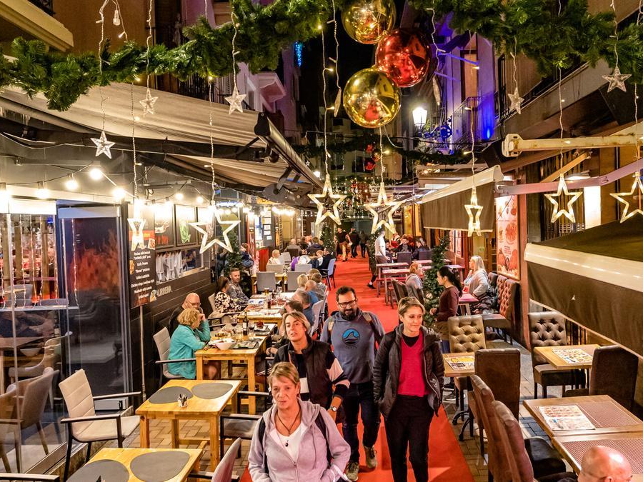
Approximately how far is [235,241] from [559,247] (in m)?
10.4

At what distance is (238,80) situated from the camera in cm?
1348

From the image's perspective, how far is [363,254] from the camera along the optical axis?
3567cm

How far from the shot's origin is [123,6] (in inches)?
283

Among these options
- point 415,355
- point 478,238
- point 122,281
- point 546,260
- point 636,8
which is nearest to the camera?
point 546,260

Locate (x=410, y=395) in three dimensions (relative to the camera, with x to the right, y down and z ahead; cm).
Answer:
(80, 138, 408)

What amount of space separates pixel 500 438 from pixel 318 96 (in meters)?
30.1

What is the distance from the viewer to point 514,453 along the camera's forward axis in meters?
3.24

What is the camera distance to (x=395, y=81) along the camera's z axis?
346 cm

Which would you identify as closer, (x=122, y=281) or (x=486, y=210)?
(x=486, y=210)

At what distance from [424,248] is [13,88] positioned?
19.7 m

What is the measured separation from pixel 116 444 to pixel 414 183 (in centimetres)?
1057

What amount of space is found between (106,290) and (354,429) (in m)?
4.33

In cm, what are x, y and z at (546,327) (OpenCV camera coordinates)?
(349, 134, 690)

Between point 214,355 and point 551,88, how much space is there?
630cm

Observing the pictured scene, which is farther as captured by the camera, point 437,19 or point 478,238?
point 478,238

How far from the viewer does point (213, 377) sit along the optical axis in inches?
256

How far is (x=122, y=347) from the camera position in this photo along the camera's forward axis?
7.02 metres

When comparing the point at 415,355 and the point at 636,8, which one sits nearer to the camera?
the point at 415,355

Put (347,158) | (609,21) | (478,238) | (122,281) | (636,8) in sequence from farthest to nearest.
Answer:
(347,158) > (478,238) > (122,281) > (636,8) > (609,21)

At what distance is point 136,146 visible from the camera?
5.21 meters

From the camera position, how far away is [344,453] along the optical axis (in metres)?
3.19

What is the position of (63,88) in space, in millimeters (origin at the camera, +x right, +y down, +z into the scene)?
(-1509, -896, 2816)
